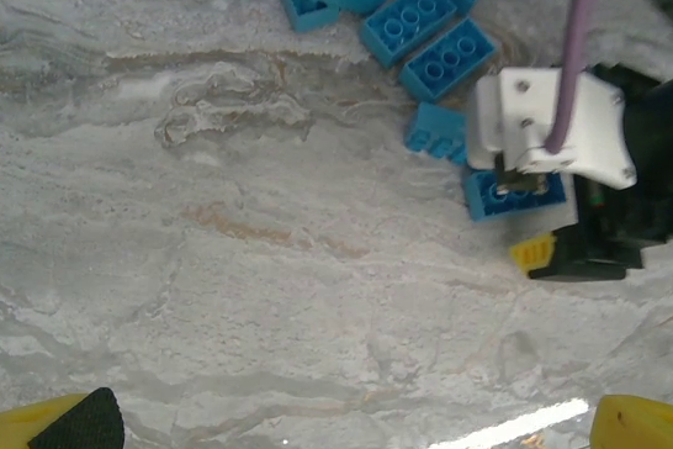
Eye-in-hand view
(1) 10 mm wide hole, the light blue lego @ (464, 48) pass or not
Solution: no
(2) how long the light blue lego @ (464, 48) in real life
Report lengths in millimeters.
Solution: 69 mm
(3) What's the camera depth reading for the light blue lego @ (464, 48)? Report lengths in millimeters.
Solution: 349 mm
